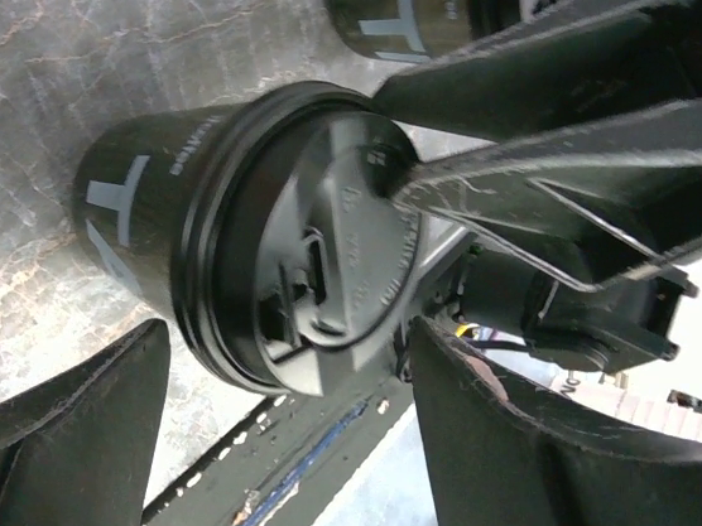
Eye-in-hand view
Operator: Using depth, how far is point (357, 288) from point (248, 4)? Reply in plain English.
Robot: Looks like 15.3 centimetres.
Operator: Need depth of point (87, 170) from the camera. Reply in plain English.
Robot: Close to 17.8 centimetres.
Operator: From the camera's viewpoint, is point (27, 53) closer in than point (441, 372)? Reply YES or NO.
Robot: NO.
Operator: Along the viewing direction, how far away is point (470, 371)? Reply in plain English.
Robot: Estimated at 10.5 centimetres.
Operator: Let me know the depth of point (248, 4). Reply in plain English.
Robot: It's roughly 23.6 centimetres from the lens.
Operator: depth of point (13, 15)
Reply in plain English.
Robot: 16.1 centimetres, roughly.
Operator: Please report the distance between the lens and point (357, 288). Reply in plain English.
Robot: I'd say 15.4 centimetres.
